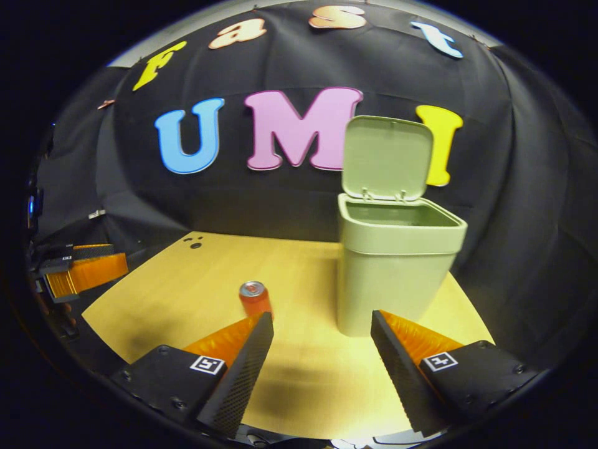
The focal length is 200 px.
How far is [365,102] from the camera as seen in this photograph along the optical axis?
0.46 m

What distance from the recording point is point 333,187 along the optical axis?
25.15 inches

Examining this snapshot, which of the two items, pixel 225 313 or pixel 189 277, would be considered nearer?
pixel 225 313

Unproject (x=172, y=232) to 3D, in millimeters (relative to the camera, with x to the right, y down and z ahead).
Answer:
(-686, 44, 932)

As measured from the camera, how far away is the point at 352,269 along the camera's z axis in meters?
0.28

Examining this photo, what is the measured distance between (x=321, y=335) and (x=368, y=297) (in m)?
0.16

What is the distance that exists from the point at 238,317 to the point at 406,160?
553mm

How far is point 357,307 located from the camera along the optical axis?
11.97 inches

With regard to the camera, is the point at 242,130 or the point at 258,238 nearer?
the point at 242,130

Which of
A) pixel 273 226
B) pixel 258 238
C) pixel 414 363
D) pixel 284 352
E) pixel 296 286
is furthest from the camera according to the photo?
pixel 258 238

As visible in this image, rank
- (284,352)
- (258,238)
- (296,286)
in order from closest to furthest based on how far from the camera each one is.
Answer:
1. (284,352)
2. (296,286)
3. (258,238)

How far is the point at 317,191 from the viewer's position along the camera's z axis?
2.160ft

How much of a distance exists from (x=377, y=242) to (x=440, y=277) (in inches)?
5.78

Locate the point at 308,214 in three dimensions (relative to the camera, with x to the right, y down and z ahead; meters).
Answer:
(0.034, -0.042, 0.721)

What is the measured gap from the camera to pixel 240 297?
1.176 feet

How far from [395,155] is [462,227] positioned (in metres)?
0.22

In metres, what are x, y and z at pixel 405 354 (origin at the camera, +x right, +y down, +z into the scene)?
(0.053, 0.075, 0.071)

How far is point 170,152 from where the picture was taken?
634mm

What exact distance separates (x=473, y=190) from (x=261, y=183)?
2.524 feet

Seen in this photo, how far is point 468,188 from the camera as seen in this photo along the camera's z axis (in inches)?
20.18

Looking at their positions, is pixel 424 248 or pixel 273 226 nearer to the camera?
pixel 424 248

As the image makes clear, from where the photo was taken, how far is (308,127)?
0.54m

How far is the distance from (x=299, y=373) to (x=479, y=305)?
812 mm
